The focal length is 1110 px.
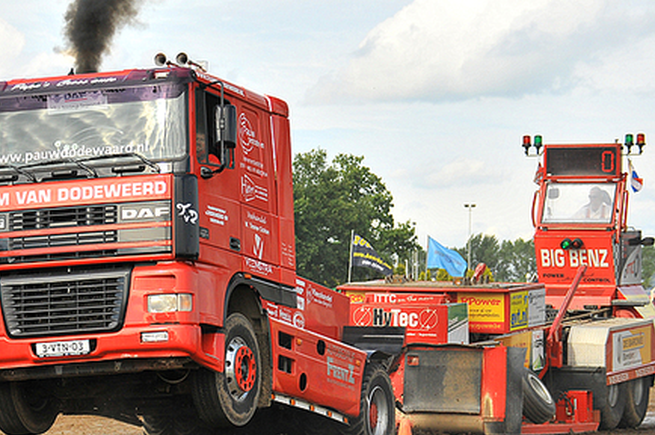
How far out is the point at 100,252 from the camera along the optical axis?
9576 mm

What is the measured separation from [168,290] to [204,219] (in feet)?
2.51

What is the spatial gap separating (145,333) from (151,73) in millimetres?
2322

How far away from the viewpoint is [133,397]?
10.7 meters

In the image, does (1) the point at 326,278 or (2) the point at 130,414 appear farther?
(1) the point at 326,278

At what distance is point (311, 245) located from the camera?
7168cm

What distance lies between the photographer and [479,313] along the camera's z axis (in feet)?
48.7

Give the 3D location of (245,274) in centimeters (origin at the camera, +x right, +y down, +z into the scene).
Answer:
(-79, 54, 1061)

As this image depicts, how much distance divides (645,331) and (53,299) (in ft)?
35.2

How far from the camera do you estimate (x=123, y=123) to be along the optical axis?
9.84m

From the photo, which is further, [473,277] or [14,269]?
[473,277]

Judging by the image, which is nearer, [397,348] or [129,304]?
[129,304]

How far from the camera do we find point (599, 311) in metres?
18.5

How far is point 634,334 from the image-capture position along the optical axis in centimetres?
1700

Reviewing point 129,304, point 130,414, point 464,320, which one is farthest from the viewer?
point 464,320

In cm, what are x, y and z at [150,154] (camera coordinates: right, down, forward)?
(-155, -55, 967)

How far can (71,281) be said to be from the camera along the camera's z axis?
9620mm

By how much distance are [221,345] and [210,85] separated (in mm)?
2367

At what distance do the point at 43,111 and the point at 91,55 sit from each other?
119 inches

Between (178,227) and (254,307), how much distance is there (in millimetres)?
1618

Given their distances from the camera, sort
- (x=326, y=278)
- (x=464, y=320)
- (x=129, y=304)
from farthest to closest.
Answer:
(x=326, y=278) > (x=464, y=320) > (x=129, y=304)

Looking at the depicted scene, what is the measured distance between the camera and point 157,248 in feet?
31.1

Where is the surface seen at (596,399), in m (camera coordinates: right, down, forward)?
(3.83, 2.59, 15.90)
